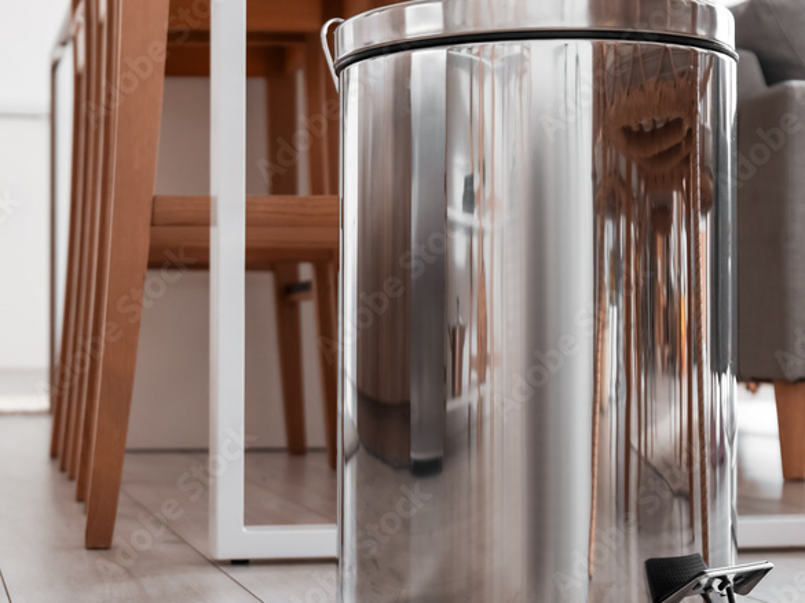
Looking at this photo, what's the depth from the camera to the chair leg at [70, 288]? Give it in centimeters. 266.9
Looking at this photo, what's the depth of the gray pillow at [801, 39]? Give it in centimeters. 261.5
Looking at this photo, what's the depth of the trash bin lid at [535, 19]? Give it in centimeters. 152.2
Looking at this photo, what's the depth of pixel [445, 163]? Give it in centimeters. 154.2
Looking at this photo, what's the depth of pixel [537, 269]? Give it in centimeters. 152.3
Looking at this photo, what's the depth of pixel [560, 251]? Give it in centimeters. 152.3
